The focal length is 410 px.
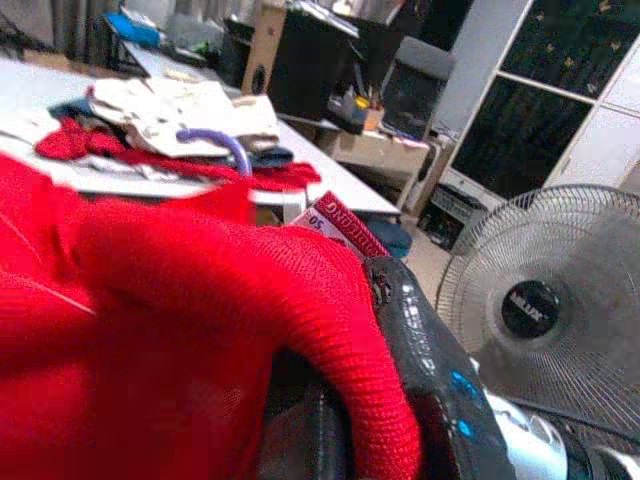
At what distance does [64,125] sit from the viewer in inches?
28.21

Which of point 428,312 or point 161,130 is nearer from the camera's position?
point 428,312

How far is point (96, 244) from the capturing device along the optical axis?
7.4cm

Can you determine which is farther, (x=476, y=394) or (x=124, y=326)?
(x=124, y=326)

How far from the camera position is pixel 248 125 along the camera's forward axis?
0.844m

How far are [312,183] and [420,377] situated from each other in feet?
2.800

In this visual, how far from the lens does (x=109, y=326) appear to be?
3.32 inches

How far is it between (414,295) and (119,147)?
71.5 cm

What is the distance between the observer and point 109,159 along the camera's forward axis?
0.670 m

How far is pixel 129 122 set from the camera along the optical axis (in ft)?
2.286

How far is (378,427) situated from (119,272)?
0.052m

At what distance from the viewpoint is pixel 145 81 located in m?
0.855

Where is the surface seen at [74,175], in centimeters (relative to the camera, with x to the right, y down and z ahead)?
(-37.9, -10.1, 61.6)

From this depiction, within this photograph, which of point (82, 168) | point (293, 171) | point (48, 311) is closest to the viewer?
point (48, 311)

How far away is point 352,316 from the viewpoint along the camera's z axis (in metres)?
0.058

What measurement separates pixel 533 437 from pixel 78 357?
20.9 centimetres

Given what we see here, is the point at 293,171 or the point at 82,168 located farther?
the point at 293,171

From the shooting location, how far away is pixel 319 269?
0.061 m

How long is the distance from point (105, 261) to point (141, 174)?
2.260 feet

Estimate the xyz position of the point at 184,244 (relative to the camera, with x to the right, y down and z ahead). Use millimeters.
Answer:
(-21, 1, 63)

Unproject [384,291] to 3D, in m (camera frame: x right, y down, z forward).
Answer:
(0.011, 0.009, 0.072)

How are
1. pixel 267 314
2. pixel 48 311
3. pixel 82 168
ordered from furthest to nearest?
pixel 82 168 → pixel 48 311 → pixel 267 314
